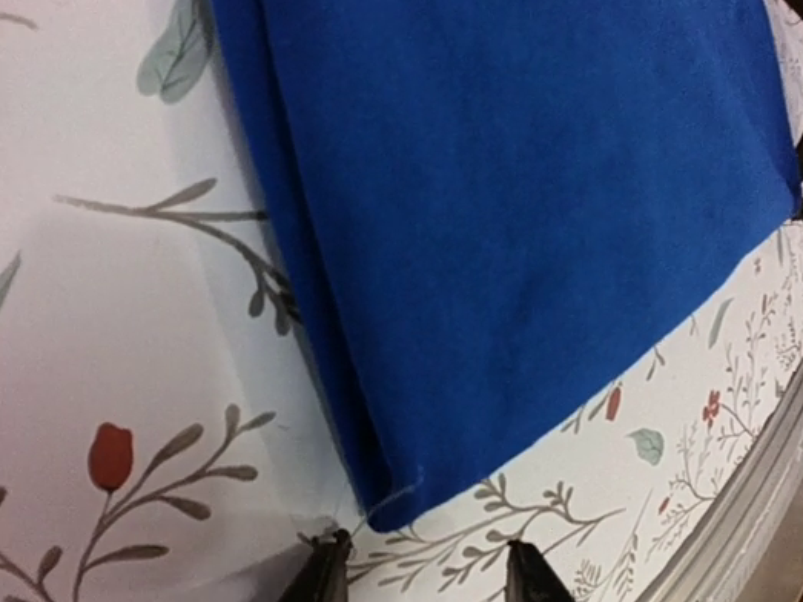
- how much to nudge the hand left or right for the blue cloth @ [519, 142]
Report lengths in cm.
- 2.0 centimeters to the right
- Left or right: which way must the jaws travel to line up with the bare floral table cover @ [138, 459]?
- Left
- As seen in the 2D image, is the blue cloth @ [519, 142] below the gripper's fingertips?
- No
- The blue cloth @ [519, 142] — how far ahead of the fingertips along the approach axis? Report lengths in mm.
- Approx. 50 millimeters
